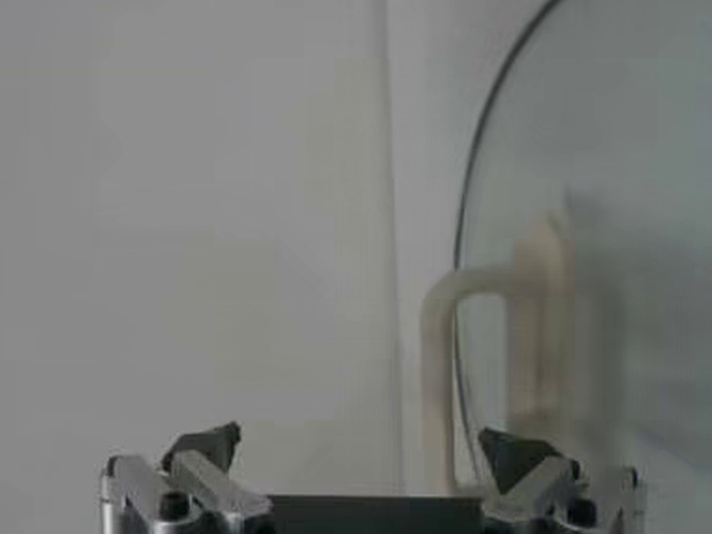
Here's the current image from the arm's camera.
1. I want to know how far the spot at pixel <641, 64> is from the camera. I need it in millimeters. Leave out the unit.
197
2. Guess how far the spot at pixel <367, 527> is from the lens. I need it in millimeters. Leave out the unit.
155
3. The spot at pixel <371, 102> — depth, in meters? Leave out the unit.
0.478
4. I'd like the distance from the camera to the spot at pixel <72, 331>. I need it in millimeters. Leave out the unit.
460
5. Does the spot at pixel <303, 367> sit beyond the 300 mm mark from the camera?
yes
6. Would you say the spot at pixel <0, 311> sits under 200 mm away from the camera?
no
